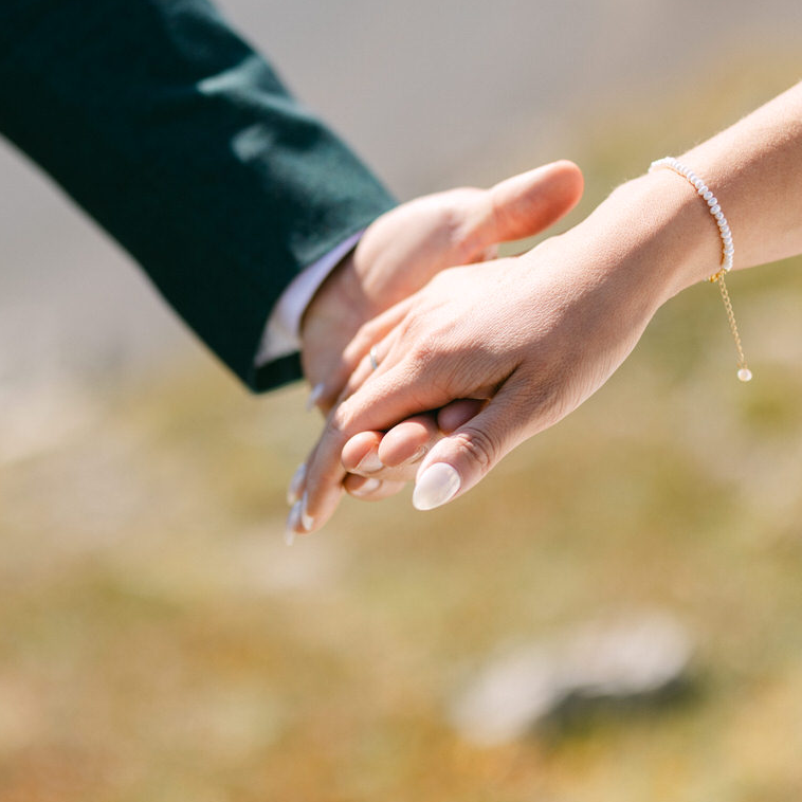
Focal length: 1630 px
Q: Work out how far the white dress shirt cuff is from the camera's viewpoint.
A: Approximately 75.4 cm.
Q: Can you tell how far the pearl bracelet is from the camera?
A: Approximately 68.6 cm.
Q: Verify: point x=538, y=753 has smaller depth from the camera than point x=739, y=222.
A: No.
Q: How far does the camera sit from the gray rock at x=575, y=677?
A: Approximately 159.6 cm.
